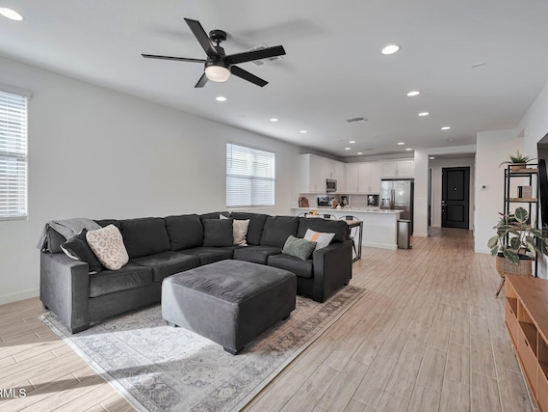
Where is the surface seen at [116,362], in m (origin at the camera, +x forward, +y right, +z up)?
(1.98, -1.17, -1.15)

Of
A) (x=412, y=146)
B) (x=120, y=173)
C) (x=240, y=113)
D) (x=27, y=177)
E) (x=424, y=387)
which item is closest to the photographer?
(x=424, y=387)

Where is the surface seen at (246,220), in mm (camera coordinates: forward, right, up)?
(4467, -463, -234)

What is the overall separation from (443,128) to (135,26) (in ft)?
19.2

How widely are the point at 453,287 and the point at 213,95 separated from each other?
4.29m

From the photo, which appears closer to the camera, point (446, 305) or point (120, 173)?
point (446, 305)

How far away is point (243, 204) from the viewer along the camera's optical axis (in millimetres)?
6178

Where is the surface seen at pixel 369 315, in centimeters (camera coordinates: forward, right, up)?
(287, 98, -113)

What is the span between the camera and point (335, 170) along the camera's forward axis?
9107mm

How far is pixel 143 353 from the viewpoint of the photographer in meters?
2.10

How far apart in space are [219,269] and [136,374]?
3.57ft

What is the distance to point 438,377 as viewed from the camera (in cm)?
193

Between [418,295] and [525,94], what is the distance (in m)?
3.12

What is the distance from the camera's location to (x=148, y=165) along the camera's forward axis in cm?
424

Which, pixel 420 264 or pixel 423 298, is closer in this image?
pixel 423 298

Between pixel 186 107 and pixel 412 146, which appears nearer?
pixel 186 107

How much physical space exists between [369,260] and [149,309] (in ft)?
12.9

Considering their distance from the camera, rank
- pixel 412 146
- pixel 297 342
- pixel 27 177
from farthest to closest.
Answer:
pixel 412 146
pixel 27 177
pixel 297 342

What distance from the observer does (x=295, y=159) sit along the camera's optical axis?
7.79 meters

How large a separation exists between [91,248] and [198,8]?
7.85 feet

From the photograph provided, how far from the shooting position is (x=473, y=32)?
2.40 m

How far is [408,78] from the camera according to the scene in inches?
131

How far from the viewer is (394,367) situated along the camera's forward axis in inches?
80.1
